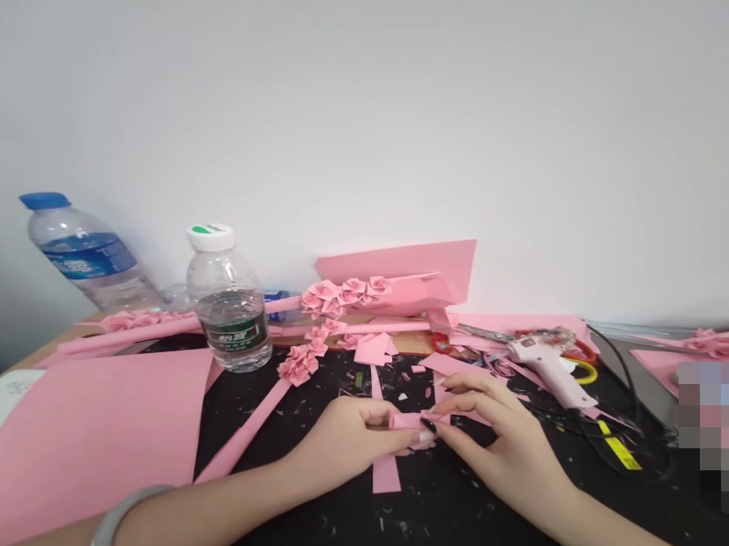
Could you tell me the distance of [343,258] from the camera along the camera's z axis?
36.9 centimetres

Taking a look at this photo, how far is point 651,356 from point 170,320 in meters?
0.65

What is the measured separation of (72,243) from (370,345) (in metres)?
0.36

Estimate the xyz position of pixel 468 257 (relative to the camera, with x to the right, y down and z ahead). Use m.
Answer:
(0.139, -0.026, 0.376)

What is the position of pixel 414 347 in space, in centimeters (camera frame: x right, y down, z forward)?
(7.1, 14.2, 38.4)

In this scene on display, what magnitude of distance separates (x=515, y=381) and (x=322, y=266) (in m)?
0.32

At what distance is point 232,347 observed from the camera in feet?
0.91

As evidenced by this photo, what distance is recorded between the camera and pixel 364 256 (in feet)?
1.20

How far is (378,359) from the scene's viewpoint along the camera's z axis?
1.141 feet

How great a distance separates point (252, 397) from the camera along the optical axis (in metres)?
0.29

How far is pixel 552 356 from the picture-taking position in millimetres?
335

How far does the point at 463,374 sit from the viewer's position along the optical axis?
23.7 centimetres

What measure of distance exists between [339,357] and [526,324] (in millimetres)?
298

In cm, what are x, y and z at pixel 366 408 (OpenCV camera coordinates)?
(0.2, 15.8, 23.0)

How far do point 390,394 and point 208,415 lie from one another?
193 millimetres

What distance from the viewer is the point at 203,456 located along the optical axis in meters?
0.23

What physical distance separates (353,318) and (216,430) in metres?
0.25

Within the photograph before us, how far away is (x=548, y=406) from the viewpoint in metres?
0.31
